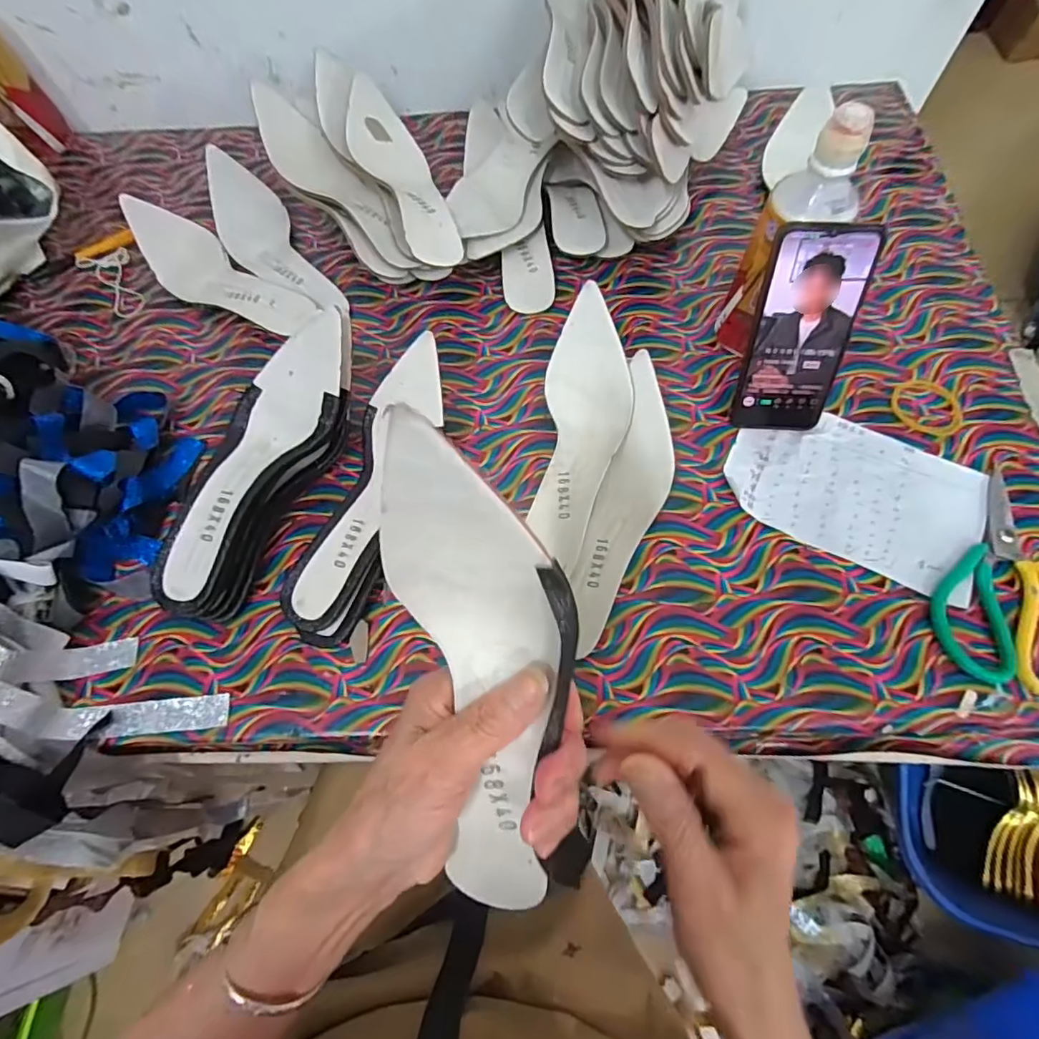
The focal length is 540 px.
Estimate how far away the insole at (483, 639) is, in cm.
23.7
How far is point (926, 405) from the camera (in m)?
0.485
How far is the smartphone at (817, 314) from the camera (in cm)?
43.5
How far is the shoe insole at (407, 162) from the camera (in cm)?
53.1
